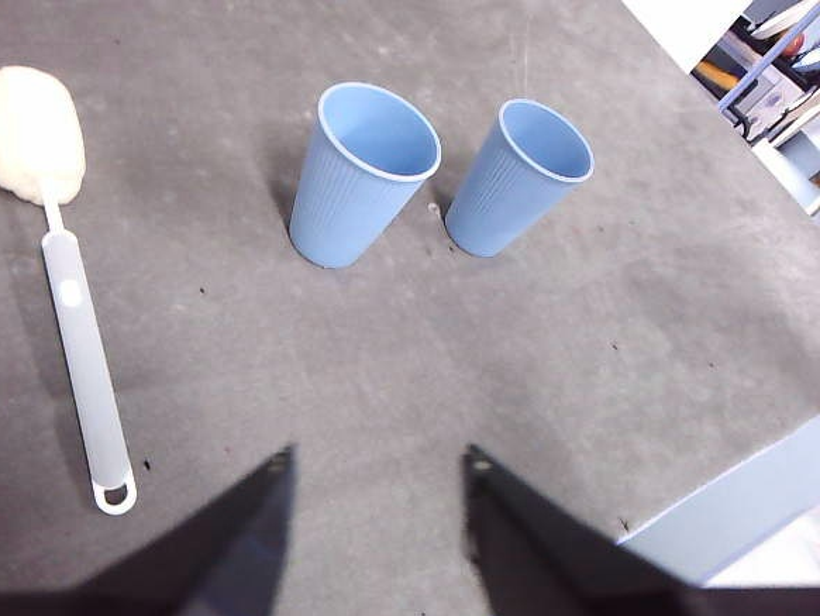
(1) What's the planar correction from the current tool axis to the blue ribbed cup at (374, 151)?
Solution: 0.5 centimeters left / 3.8 centimeters up
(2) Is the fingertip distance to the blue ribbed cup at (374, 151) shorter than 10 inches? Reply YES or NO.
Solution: NO
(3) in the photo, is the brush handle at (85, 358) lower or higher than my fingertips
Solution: higher
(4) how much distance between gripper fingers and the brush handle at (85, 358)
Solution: 26.7 centimeters
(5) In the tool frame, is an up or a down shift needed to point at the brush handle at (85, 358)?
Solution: down
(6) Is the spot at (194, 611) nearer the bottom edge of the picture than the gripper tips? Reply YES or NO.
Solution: YES
